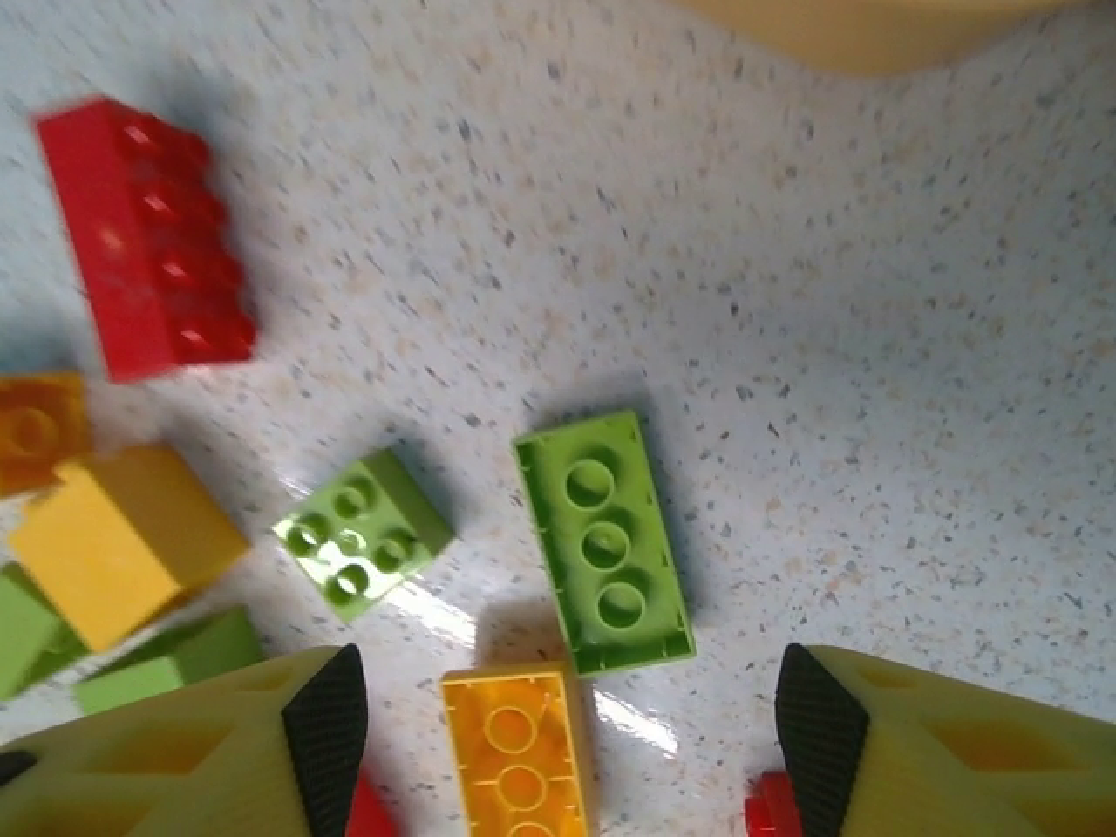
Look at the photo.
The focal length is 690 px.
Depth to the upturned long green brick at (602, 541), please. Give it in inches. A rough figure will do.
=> ~7 inches
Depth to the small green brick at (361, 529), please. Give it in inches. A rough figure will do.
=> ~7 inches
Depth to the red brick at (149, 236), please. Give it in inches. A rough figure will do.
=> ~6 inches
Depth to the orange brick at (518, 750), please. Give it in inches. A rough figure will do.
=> ~7 inches
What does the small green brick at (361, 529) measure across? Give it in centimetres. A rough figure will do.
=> ~4 centimetres
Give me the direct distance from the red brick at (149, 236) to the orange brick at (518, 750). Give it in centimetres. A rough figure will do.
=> ~15 centimetres
